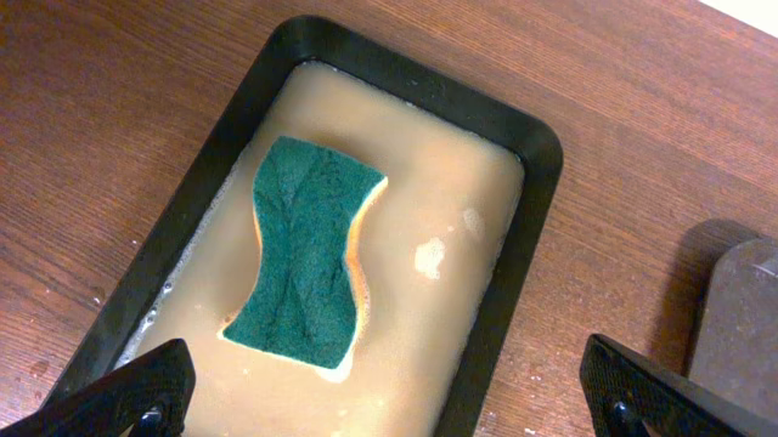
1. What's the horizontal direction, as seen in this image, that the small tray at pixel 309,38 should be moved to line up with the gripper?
right
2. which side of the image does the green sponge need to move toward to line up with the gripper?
right
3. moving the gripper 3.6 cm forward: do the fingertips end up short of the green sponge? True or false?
true
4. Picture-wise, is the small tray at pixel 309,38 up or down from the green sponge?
up
